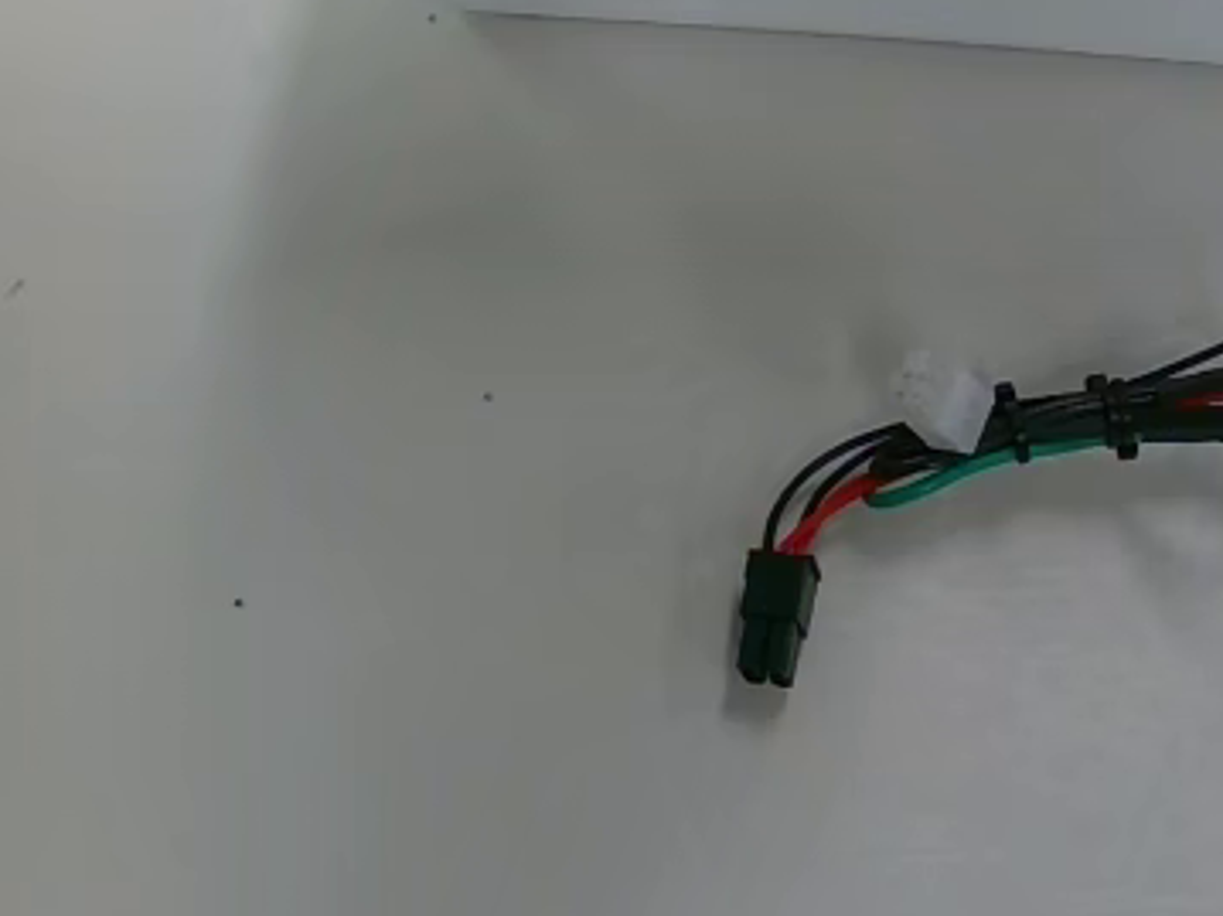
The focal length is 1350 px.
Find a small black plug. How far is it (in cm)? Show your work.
Position in the image: (778, 597)
Edges: (765, 682), (786, 554)
Span in pixels = √((786 − 765)² + (682 − 554)²) = 130 px
Actual span ≈ 2.6 cm
Distance = focal length × actual span / span in pixels = 1350 × 2.6 / 130 = 27.0 cm
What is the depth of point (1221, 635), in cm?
28.3
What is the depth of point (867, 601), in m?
0.285
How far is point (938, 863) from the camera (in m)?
0.262
